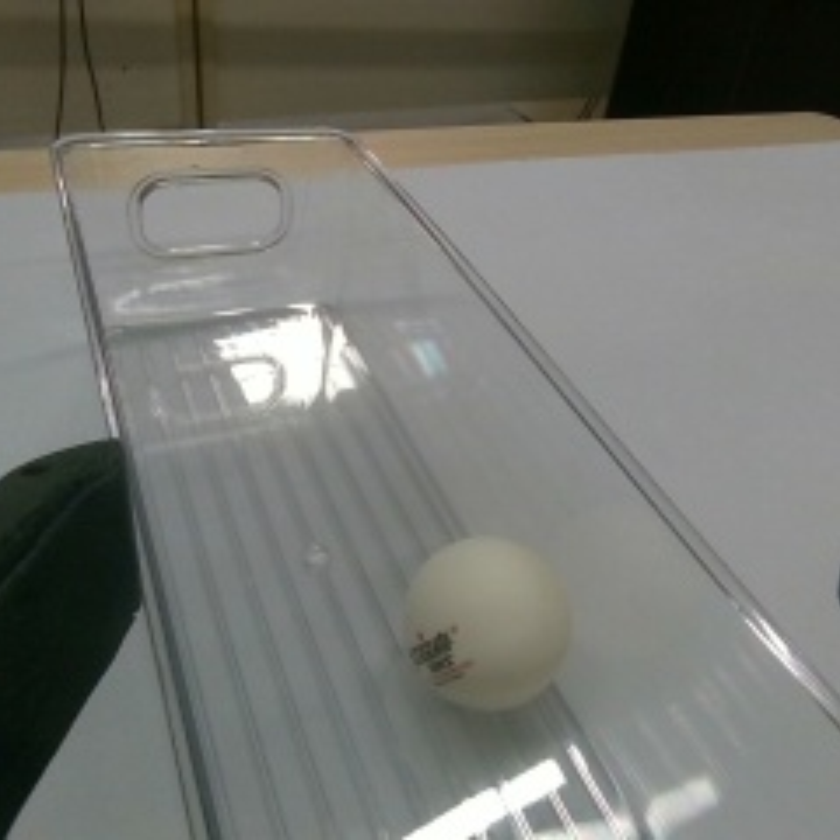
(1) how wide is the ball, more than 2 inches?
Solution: No
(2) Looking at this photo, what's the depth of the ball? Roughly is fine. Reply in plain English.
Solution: Around 7 inches.
